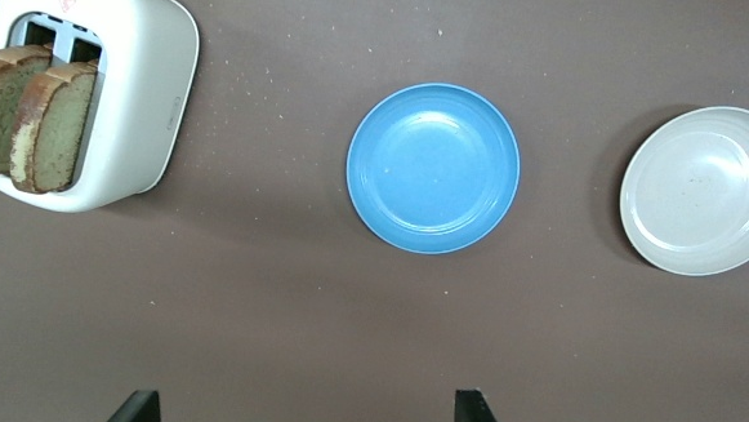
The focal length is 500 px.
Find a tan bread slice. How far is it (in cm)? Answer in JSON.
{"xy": [54, 103], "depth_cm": 38.1}
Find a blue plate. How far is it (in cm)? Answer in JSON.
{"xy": [432, 154], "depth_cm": 58.9}
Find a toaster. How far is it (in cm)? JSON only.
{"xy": [62, 3], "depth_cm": 41.8}
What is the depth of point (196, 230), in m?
0.628
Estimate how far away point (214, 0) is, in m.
0.566
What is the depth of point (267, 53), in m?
0.577
